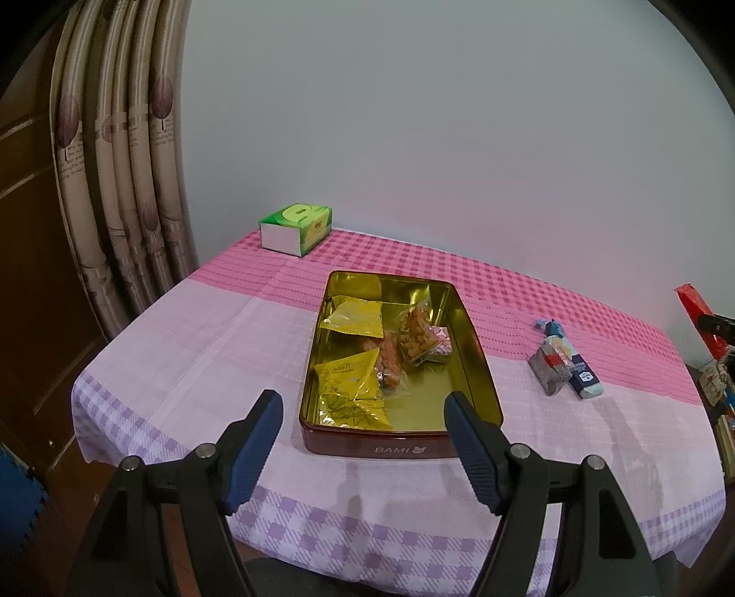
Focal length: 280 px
### What's the camera depth reading for the spot at column 338, row 535? Round it. Write numbers in words.
seventeen centimetres

### What is the distance between the camera and the spot at column 450, row 151? Round it. Write numbers in words.
forty-seven centimetres

### The spot at column 335, row 329 is how far from the camera? Round it. Write numbers in words.
thirty-two centimetres

### Find the depth of the spot at column 570, row 171. Round it. Write numbers in words.
forty centimetres

